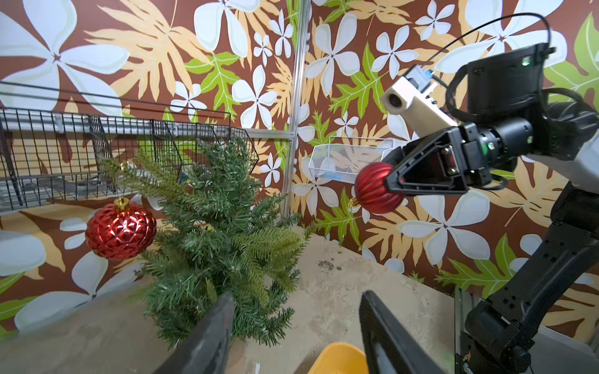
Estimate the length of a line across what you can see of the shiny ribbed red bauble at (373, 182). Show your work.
True span ~ 5.6 cm
Opposite edges: (367, 165), (386, 213)
Span in pixels = sqrt((386 - 367)**2 + (213 - 165)**2) = 52 px
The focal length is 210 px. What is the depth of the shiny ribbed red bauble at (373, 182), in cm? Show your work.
Depth = focal length * true span / span in pixels = 210 * 5.6 / 52 = 22.6 cm
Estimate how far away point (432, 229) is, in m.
0.713
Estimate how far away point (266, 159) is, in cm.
90.7
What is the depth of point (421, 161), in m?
0.251
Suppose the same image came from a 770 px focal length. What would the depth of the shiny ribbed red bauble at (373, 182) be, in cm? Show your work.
Depth = focal length * true span / span in pixels = 770 * 5.6 / 52 = 82.9 cm
